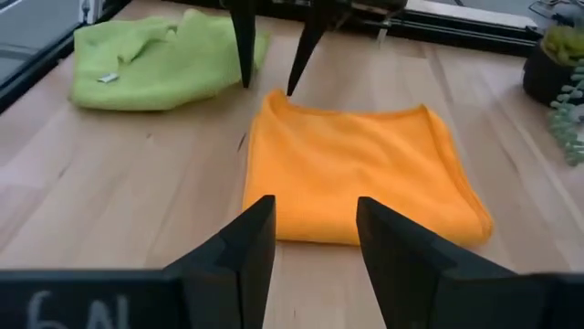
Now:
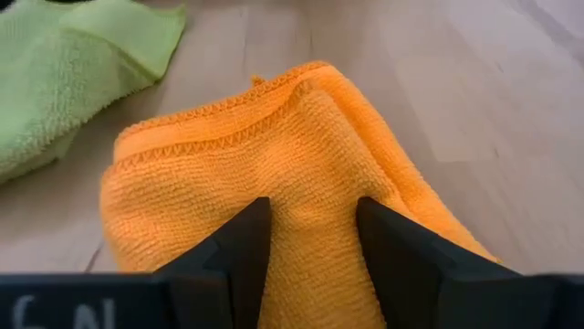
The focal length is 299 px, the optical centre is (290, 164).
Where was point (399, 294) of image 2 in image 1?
on the gripper
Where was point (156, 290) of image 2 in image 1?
on the gripper
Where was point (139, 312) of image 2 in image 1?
on the gripper
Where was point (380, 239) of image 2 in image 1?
on the gripper
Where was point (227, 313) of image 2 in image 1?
on the gripper
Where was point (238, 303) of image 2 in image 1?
on the gripper
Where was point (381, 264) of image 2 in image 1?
on the gripper
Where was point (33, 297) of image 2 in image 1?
on the gripper
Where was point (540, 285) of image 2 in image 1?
on the gripper
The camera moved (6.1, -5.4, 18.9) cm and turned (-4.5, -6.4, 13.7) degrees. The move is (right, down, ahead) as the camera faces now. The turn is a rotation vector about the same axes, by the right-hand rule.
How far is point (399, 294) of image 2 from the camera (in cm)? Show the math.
Match in image 1: it moves with the camera, so can't triangulate
Estimated depth ≈ 7.8 cm
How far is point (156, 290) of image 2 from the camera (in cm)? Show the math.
Match in image 1: it moves with the camera, so can't triangulate
Estimated depth ≈ 3.4 cm
